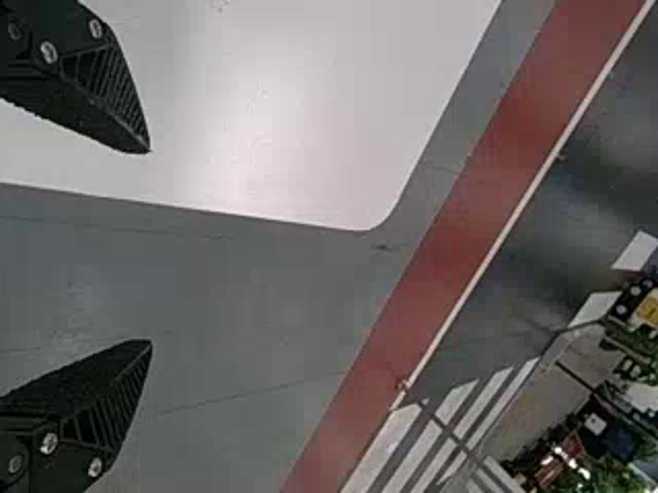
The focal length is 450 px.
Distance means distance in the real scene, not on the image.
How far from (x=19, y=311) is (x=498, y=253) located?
2708 mm

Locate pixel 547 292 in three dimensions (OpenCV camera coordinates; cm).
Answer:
(210.5, 44.5, 433.0)

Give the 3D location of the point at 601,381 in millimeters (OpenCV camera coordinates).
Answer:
(5599, 2773, 9250)

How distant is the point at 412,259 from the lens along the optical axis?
2.268 m

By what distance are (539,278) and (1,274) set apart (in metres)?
3.895

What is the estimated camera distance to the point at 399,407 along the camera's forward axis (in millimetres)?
3386

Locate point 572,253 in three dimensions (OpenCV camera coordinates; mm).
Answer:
(2242, 66, 4143)

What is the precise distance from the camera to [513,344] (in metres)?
4.561

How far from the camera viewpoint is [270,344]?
1880mm

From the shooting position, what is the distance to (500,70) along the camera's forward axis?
73.62 inches

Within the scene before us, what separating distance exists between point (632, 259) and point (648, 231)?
50.2 centimetres

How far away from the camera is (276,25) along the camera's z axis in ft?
0.979

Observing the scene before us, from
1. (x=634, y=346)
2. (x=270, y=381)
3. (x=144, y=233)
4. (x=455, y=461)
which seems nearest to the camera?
(x=144, y=233)

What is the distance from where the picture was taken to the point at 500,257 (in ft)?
10.051

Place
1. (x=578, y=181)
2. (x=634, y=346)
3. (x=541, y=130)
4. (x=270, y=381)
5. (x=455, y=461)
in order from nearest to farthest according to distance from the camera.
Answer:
1. (x=270, y=381)
2. (x=541, y=130)
3. (x=578, y=181)
4. (x=455, y=461)
5. (x=634, y=346)

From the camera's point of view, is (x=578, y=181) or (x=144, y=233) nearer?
(x=144, y=233)

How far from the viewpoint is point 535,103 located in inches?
87.26

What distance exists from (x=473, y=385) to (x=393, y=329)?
7.700 ft

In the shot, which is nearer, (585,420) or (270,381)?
(270,381)

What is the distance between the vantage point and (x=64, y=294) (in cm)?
116.0

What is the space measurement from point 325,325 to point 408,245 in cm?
54.9

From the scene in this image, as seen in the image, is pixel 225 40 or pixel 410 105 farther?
pixel 410 105

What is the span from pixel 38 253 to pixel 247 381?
1089 mm
